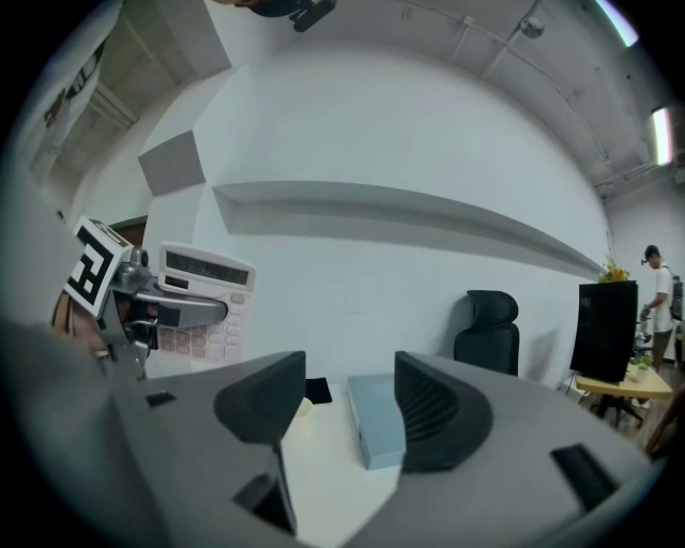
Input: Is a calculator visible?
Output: Yes.
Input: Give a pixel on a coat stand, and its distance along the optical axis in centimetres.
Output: This photo doesn't show any coat stand.
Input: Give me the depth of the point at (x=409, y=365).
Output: 7.6 cm.
